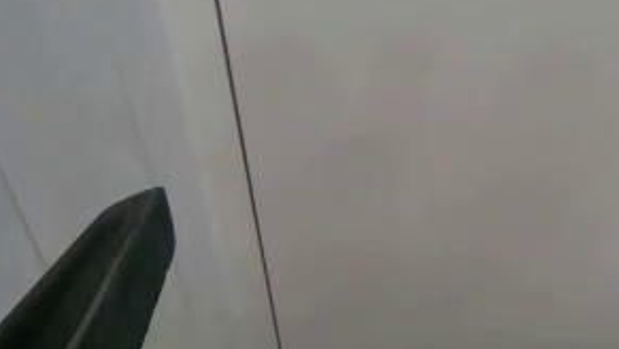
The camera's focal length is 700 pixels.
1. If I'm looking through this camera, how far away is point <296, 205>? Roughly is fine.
50 centimeters
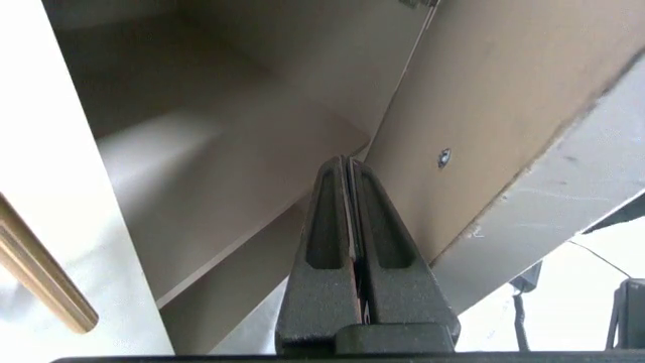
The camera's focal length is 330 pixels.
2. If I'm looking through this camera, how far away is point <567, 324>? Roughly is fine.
81 centimeters
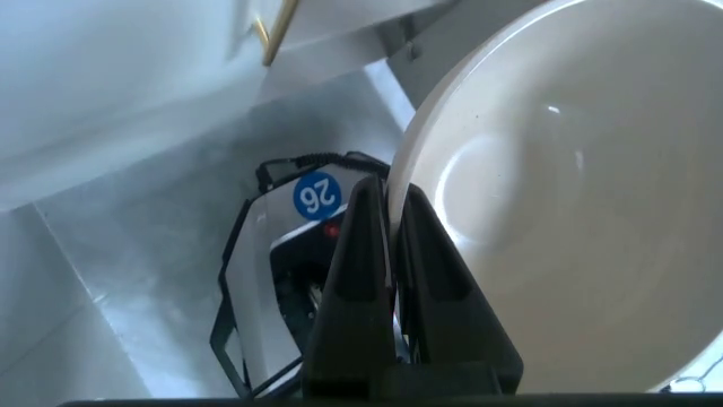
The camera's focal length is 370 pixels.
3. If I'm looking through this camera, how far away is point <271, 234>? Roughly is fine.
64 centimeters
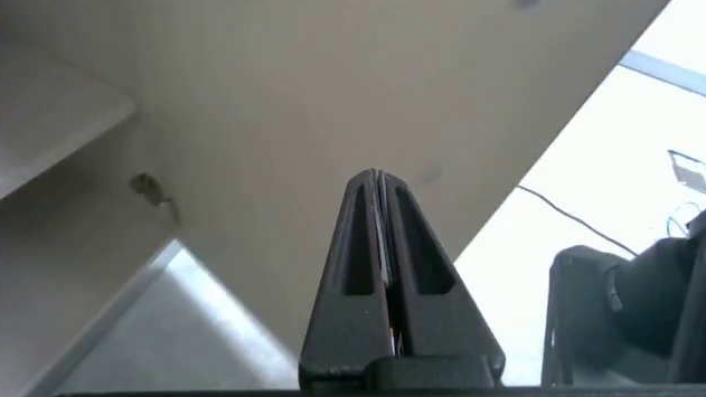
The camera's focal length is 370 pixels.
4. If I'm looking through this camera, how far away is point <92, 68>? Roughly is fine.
40 centimeters
